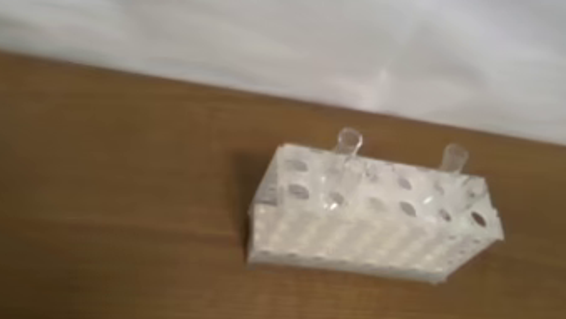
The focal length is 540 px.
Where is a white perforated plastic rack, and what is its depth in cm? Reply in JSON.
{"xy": [358, 214], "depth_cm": 39.3}
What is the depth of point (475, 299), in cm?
48.7
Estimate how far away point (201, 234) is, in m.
0.443
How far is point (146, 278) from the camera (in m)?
0.410
